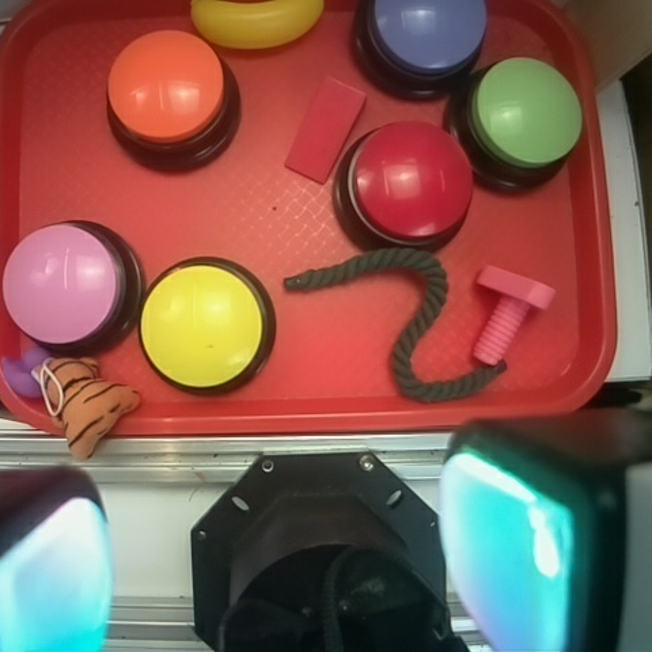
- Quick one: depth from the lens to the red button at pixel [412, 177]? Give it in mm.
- 263 millimeters from the camera.
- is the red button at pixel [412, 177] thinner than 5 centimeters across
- No.
